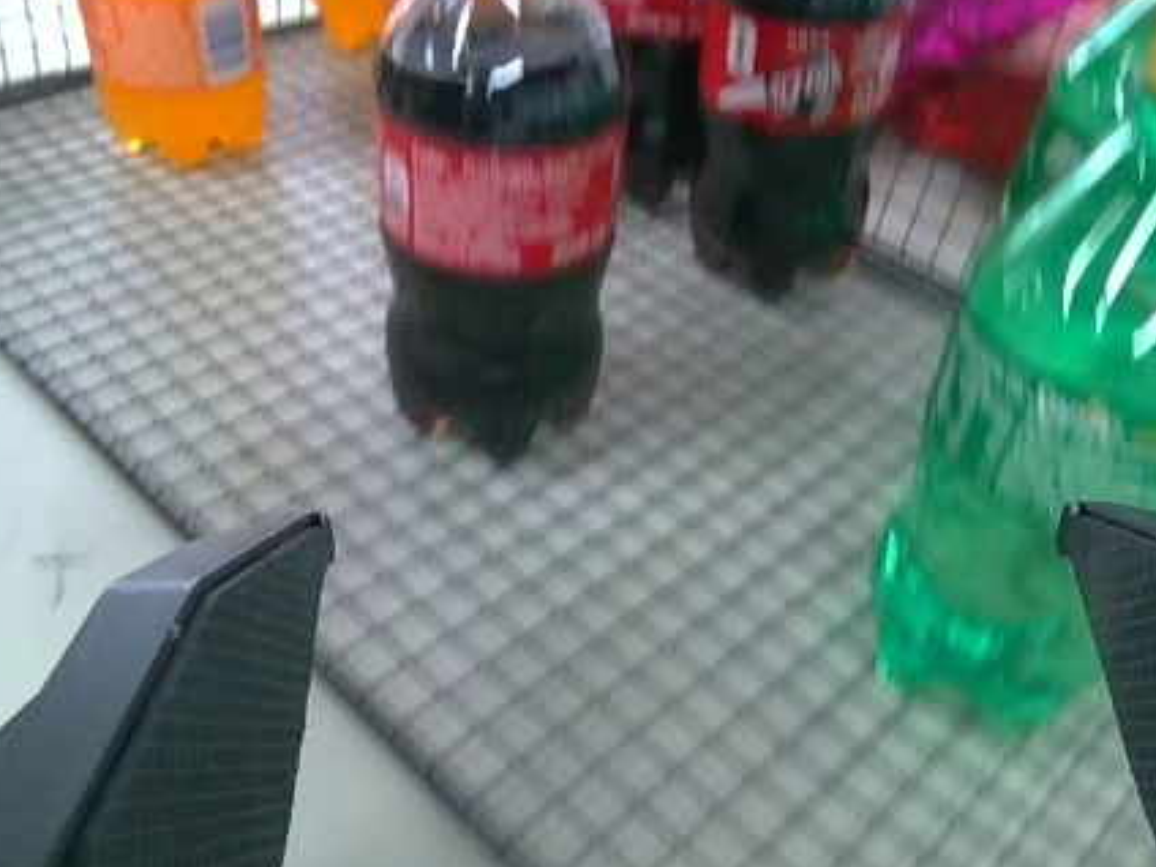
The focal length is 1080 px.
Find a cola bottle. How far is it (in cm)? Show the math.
Location: (503, 189)
Edges: (377, 147), (622, 147)
Size in pixels = 622 − 377 = 245 px
Actual size ≈ 6.2 cm
Depth = focal length × actual size / size in pixels = 1080 × 6.2 / 245 = 27.3 cm
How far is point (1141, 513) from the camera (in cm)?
9.7
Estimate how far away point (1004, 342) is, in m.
0.200
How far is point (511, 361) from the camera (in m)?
0.303
